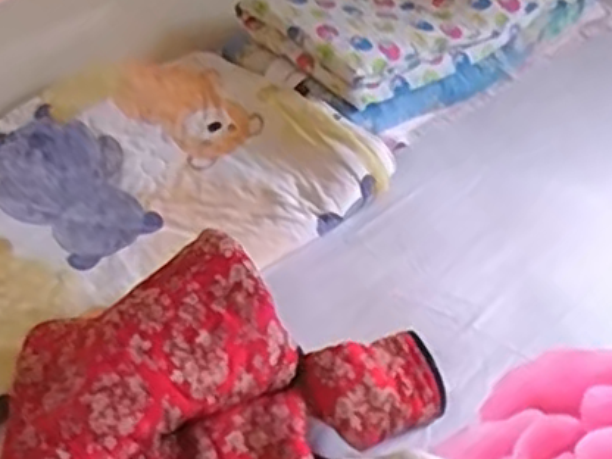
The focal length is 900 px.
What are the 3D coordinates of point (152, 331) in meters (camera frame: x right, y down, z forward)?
(-0.171, 0.113, 1.002)

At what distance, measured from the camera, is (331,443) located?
100.0 centimetres

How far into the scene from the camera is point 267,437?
3.223 ft

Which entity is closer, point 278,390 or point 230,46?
point 278,390

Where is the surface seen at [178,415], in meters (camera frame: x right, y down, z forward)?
(-0.134, 0.195, 0.951)

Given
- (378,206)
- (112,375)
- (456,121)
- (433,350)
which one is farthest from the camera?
(456,121)

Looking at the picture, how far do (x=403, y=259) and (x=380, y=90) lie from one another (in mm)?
311

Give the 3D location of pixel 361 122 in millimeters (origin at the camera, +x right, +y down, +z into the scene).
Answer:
(85, -165, 1395)

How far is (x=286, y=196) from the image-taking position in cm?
130.6

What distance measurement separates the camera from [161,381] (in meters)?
0.946

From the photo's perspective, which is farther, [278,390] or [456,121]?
[456,121]

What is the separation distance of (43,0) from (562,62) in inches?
36.06

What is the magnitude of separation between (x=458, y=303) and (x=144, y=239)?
0.445 metres

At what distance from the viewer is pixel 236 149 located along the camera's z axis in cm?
139.8

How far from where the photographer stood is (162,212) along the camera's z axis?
51.64 inches

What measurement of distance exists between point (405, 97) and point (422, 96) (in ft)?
0.113

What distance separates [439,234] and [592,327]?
9.73 inches

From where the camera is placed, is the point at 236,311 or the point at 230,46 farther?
the point at 230,46

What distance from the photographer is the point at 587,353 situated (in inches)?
42.75

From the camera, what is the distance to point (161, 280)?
1065 millimetres

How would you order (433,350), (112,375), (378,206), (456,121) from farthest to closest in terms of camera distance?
(456,121) > (378,206) > (433,350) > (112,375)

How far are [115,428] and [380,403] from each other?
0.290m

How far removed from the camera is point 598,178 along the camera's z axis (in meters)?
1.379
